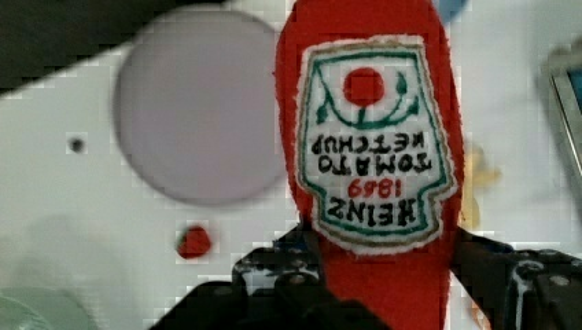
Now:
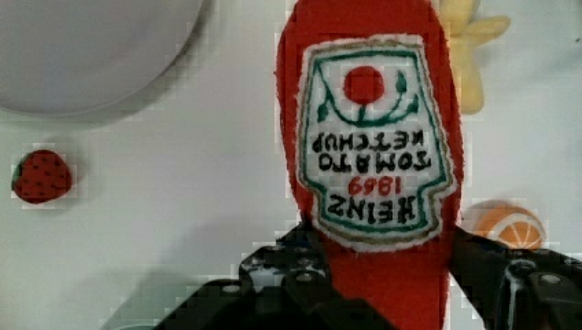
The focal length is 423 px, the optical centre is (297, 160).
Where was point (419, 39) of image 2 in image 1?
moved
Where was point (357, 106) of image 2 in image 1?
moved
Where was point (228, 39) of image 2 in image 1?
out of view
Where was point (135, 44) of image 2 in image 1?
out of view
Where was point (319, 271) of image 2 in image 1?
on the gripper
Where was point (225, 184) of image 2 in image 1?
[187, 63]
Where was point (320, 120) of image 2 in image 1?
moved
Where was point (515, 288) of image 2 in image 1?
on the gripper
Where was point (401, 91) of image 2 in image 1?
moved
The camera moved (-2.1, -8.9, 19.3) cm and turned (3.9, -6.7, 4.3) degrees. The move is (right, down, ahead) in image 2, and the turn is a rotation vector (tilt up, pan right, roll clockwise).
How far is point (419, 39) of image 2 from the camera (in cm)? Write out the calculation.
Same point in image 1: it moved, so can't triangulate
Depth ≈ 14.7 cm
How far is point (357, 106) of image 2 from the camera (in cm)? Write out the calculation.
Same point in image 1: it moved, so can't triangulate
Depth ≈ 14.7 cm
